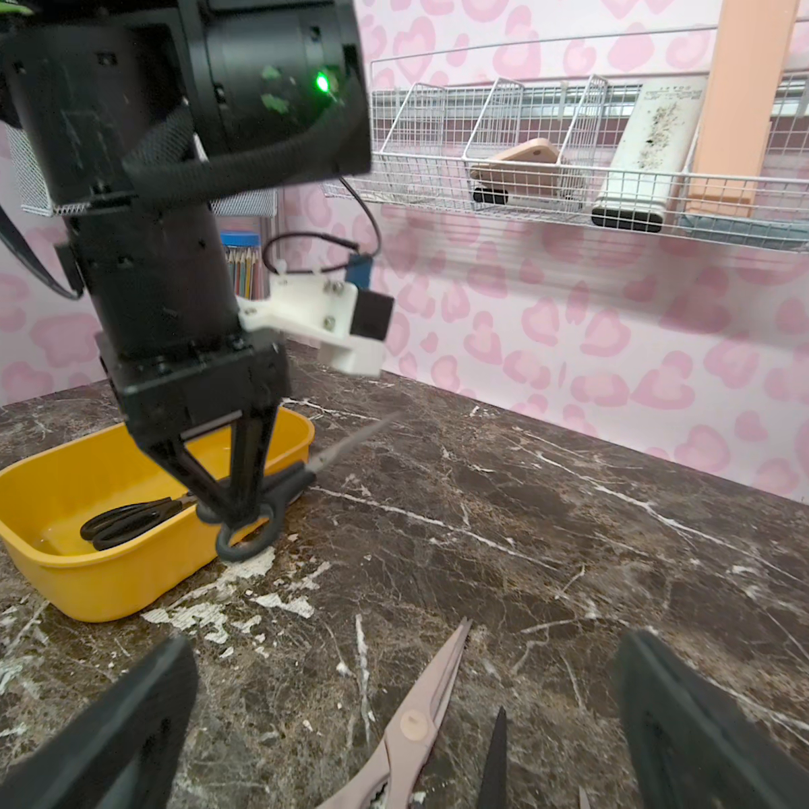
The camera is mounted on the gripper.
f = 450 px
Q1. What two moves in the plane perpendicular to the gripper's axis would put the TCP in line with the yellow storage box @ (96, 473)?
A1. Left by 11 in and down by 6 in.

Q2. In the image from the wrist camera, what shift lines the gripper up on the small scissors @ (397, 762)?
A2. Left by 0 in and down by 7 in.

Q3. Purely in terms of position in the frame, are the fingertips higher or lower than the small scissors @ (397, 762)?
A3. Higher.

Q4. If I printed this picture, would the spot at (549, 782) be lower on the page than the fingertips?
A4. Yes.

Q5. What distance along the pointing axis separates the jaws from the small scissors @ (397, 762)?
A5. 3 in.

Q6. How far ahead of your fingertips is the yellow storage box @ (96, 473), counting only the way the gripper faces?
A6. 11 in.

